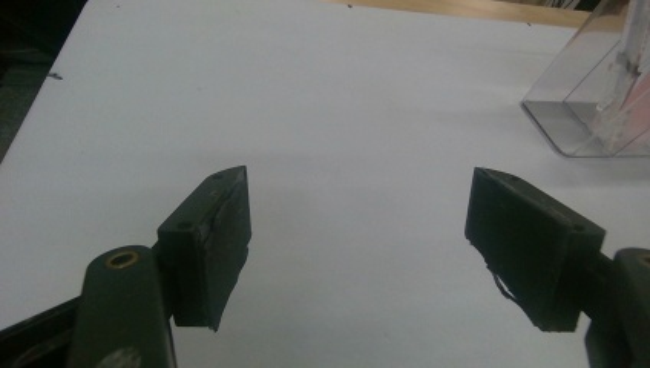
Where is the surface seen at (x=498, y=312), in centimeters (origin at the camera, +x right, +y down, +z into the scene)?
(7.9, 5.8, 15.0)

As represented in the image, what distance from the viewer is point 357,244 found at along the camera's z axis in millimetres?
159

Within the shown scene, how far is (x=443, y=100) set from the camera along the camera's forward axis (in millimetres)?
241

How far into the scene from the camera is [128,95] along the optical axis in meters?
0.189

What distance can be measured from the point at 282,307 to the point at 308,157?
83 mm

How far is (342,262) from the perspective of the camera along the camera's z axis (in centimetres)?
15.1

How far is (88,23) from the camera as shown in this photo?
0.220 metres

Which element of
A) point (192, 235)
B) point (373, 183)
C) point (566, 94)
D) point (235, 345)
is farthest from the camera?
point (566, 94)

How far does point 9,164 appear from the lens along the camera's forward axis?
152 millimetres

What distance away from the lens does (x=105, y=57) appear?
204 millimetres

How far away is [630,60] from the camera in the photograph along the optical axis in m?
0.191

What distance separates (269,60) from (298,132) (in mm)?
70

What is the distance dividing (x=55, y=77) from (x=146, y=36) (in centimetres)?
6.2

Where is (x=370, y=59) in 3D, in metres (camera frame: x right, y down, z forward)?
(0.035, -0.096, 0.255)

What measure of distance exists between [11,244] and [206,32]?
0.174m

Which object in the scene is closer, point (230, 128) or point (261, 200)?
point (261, 200)

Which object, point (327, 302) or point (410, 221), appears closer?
point (327, 302)

